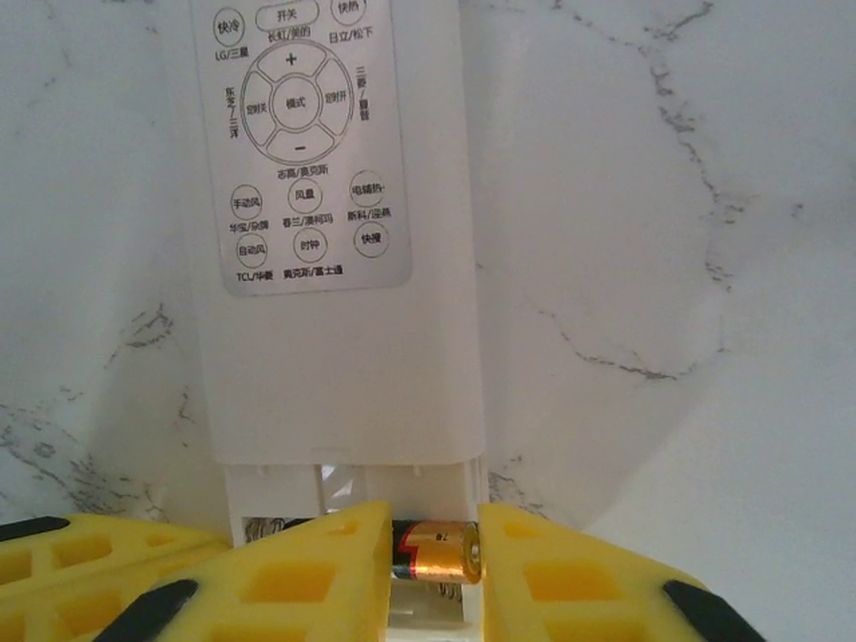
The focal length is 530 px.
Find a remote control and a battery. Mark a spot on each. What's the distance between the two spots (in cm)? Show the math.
Remote control: at (401, 348), depth ≈ 9.2 cm
Battery: at (435, 551), depth ≈ 9.3 cm
Difference in the image plane ≈ 3.6 cm
Depth difference = 9.3 − 9.2 = 0.1 cm
Total distance = √(difference in the image plane² + depth difference²) = √(3.6² + 0.1²) = 3.6 cm
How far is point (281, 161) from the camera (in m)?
0.09
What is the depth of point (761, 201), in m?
0.10
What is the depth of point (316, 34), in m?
0.09
